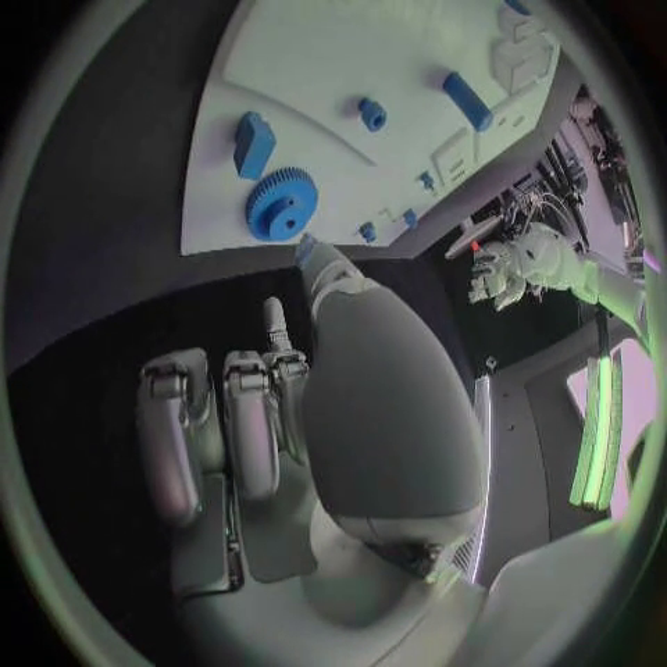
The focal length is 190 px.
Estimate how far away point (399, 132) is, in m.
0.116
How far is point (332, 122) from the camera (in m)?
0.089
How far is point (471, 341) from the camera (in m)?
2.309
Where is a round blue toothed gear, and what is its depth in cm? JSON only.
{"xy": [284, 202], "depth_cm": 12.2}
